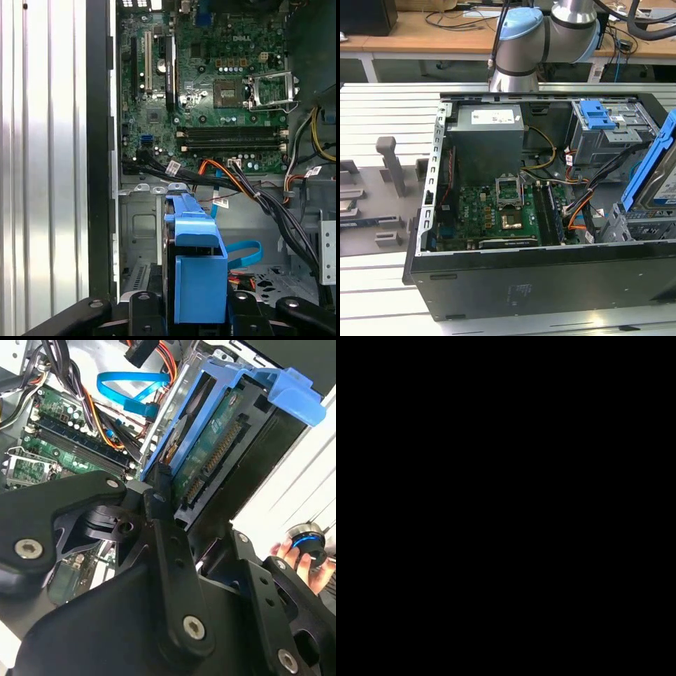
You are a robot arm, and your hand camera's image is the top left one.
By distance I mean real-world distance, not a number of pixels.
| the spot at pixel column 186, row 93 → the spot at pixel column 120, row 19 length | 5.8 in |
| the spot at pixel column 107, row 324 distance to camera | 4.0 in |
| point-to-point distance the spot at pixel column 278, row 99–the spot at pixel column 151, row 255 | 11.8 in |
| the spot at pixel column 326, row 259 / the spot at pixel column 307, row 53 distance | 10.2 in |
| foreground pick, the spot at pixel column 326, row 259 vs the spot at pixel column 120, row 19 | The spot at pixel column 326, row 259 |
| distance from camera to the spot at pixel column 151, row 255 | 16.4 in |
